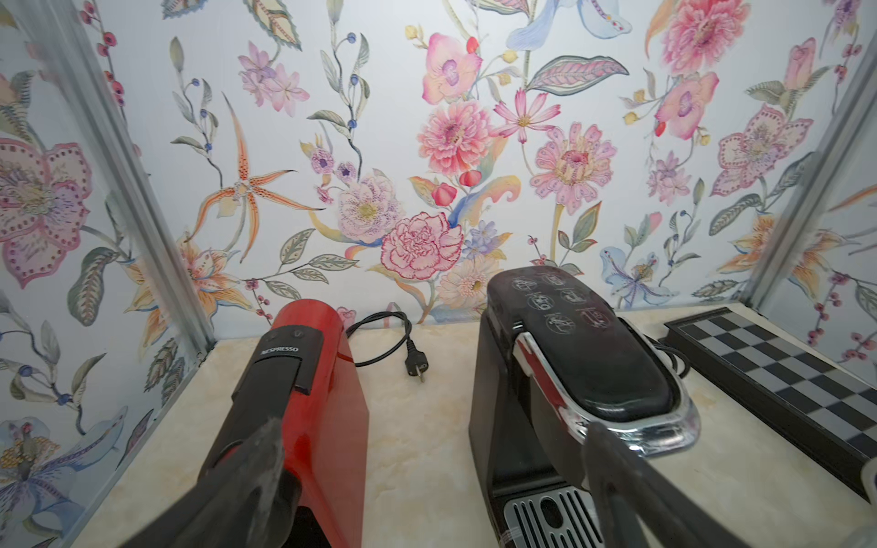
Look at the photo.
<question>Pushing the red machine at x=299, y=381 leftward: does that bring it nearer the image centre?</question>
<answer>no</answer>
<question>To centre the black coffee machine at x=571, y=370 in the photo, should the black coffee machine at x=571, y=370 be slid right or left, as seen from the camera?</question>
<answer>left</answer>
